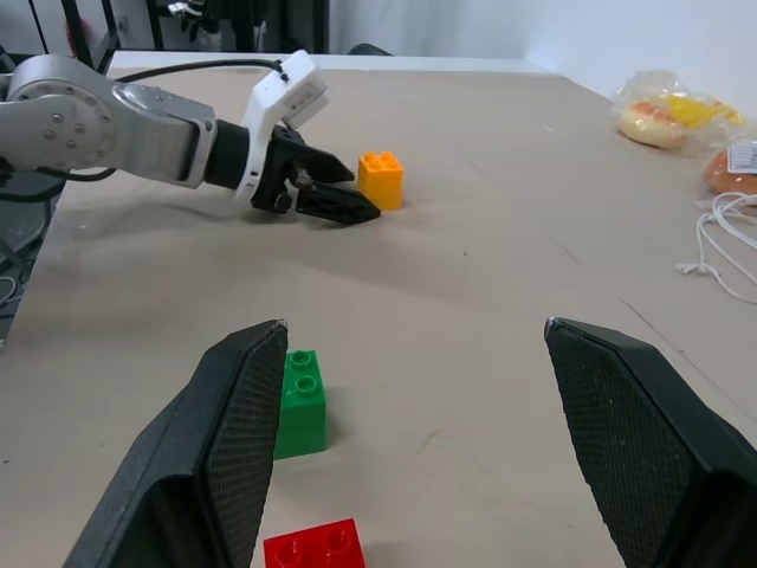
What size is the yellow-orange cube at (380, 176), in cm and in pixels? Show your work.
True span: about 4.6 cm
Edges: (380, 154), (380, 208)
Apparent span = 208 - 154 = 54 px
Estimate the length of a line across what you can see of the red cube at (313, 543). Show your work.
True span: about 3.1 cm
Edges: (264, 543), (358, 543)
Apparent span = 358 - 264 = 94 px
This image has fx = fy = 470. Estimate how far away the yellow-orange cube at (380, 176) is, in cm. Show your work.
Depth = focal length * true span / apparent span = 470 * 4.6 / 54 = 40.0 cm
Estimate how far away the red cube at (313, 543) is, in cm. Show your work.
Depth = focal length * true span / apparent span = 470 * 3.1 / 94 = 15.5 cm
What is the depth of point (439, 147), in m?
0.54
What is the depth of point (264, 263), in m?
0.33
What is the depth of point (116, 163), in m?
0.30
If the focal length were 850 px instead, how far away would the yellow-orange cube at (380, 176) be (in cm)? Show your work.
Depth = focal length * true span / apparent span = 850 * 4.6 / 54 = 72.4 cm
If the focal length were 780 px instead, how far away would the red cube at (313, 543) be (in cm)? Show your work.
Depth = focal length * true span / apparent span = 780 * 3.1 / 94 = 25.7 cm
